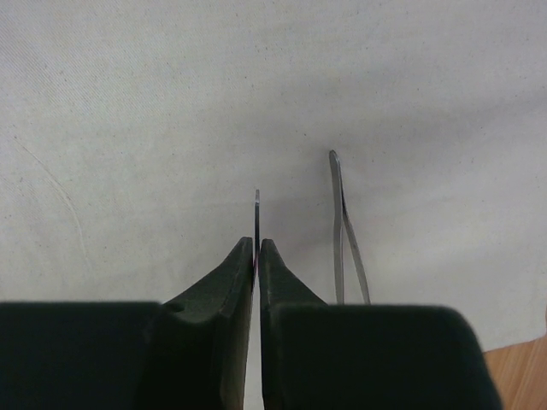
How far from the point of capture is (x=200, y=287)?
8.9 centimetres

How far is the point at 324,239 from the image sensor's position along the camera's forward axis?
6.84 inches

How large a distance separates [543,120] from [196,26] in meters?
0.179

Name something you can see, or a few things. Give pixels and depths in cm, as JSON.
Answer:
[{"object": "slim steel tweezer", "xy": [257, 218], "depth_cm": 15.7}]

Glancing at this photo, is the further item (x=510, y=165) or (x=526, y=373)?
(x=526, y=373)

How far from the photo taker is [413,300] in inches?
8.21

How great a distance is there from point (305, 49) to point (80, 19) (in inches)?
3.21

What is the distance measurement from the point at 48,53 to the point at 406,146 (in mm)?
153

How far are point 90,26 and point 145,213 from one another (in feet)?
0.244

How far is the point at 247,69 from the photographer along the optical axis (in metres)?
0.131

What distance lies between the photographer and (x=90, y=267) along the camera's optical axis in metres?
0.151

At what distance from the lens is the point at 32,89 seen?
0.118 m

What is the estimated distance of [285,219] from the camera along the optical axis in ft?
0.536

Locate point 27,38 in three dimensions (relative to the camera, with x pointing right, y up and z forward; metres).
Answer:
(-0.083, 0.056, 0.112)

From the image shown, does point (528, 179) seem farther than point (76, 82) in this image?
Yes

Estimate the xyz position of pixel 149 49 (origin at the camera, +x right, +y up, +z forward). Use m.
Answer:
(-0.044, 0.056, 0.121)

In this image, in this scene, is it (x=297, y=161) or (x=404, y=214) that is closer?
(x=297, y=161)

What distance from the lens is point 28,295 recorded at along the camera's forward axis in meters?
0.150
